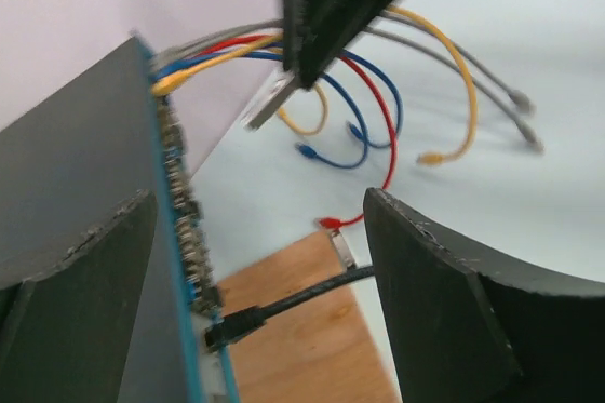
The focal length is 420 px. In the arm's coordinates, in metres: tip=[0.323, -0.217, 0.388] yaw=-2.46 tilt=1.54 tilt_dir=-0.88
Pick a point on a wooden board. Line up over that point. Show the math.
Wooden board: pixel (314, 353)
Spot straight below the gripper: (441, 371)
Offset right in the picture ≈ -0.127 m
Offset up in the picture ≈ 0.027 m
Picture right, in the arm's axes = (cos(yaw), sin(yaw)) = (cos(-2.46), sin(-2.46)) = (-0.777, -0.630)
Picture up, in the arm's axes = (-sin(yaw), cos(yaw)) = (0.630, -0.777)
Move = offset right × picture right + offset up × picture up = -0.127 × (-0.777, -0.630) + 0.027 × (0.630, -0.777) = (0.116, 0.059) m
Target = tip + move = (0.323, -0.217) + (0.116, 0.059) = (0.439, -0.158) m
Length of the move = √(0.116² + 0.059²) = 0.130 m
Lined up before the move (within 0.02 m)? 0.130 ≥ 0.02, so no
